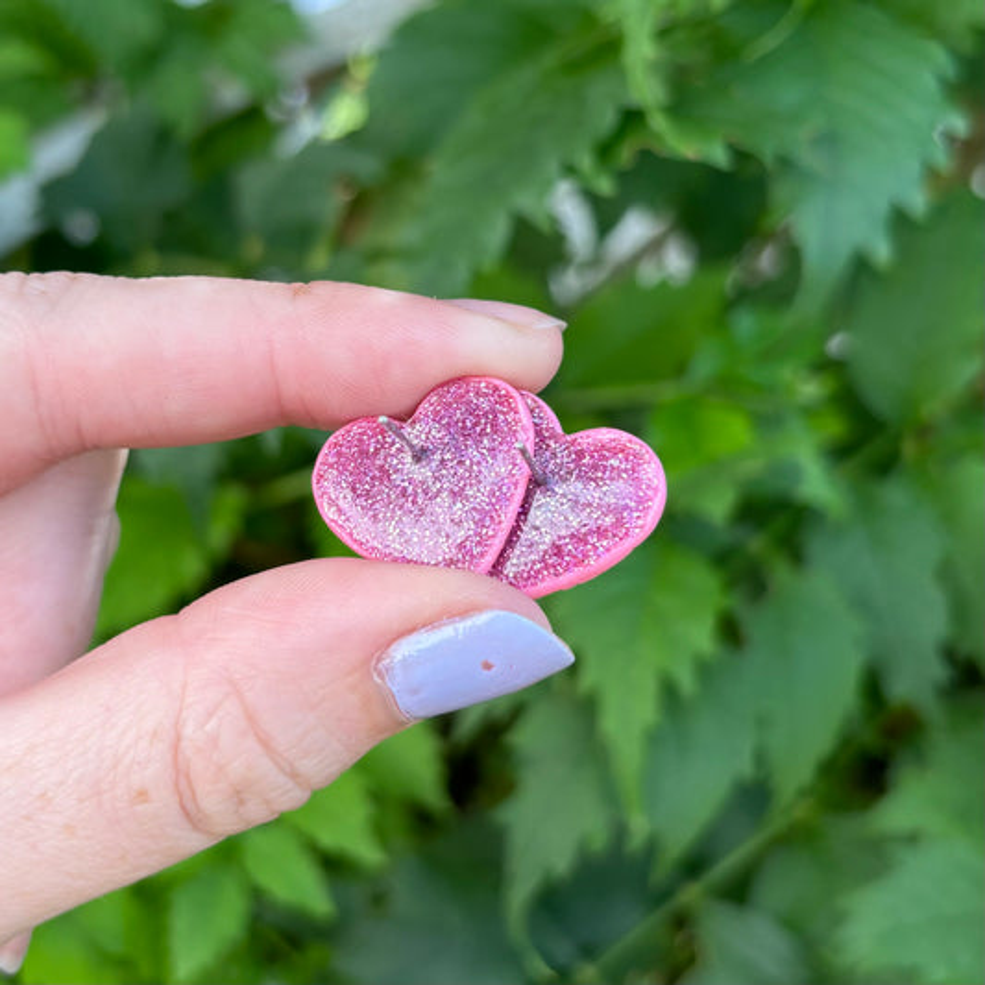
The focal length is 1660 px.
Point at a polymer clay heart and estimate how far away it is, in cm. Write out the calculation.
Pixel: (429, 477)
Edge pixels: (326, 522), (533, 435)
Size in the image = sqrt((533 - 326)^2 + (522 - 435)^2) = 225 px
Physical size: about 2.2 cm
Distance = focal length * physical size / size in the image = 1660 * 2.2 / 225 = 16.2 cm
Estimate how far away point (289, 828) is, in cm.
22.0
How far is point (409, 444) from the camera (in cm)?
16.3
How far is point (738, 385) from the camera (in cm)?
21.5
